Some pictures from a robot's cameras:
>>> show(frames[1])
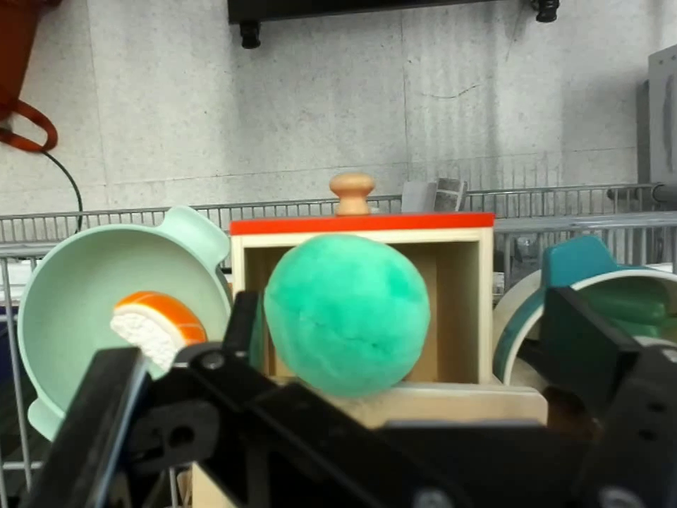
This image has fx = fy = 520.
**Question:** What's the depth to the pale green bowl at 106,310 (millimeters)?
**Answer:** The pale green bowl at 106,310 is at a depth of 308 mm.

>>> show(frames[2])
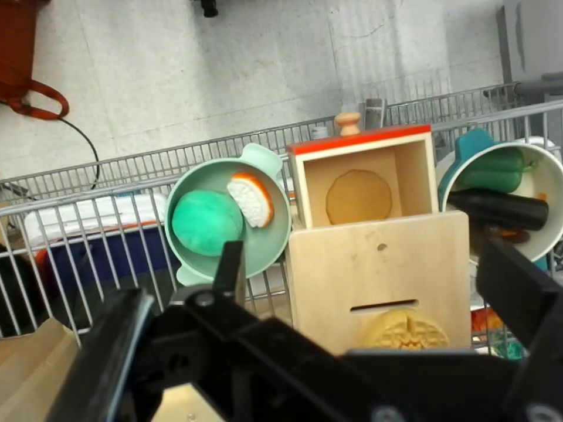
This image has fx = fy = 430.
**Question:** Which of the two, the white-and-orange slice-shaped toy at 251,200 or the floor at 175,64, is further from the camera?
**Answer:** Comparing the floor at 175,64 and the white-and-orange slice-shaped toy at 251,200, the more distant object is the floor.

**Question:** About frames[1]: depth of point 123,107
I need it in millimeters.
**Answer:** The camera's distance to point 123,107 comes out to 991 mm.

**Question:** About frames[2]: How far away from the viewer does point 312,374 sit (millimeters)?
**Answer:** Point 312,374 sits 80 mm from the camera.

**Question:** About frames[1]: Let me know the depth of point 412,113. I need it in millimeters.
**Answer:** The camera sees point 412,113 at a depth of 994 mm.

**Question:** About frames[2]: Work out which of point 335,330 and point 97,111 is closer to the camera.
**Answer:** Of point 335,330 and point 97,111, the one in front from the camera's view is point 335,330.

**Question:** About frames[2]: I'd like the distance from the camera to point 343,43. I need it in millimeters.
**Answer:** Point 343,43 sits 1087 mm from the camera.

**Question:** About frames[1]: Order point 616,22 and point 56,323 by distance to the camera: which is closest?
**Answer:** Looking at point 616,22 and point 56,323, the camera sits closer to point 56,323.

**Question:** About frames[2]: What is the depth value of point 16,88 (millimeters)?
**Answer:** The depth of point 16,88 is 1014 mm.

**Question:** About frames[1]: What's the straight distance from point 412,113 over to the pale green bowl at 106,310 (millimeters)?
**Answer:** Measured in 3D, the distance from point 412,113 to the pale green bowl at 106,310 is 800 mm.

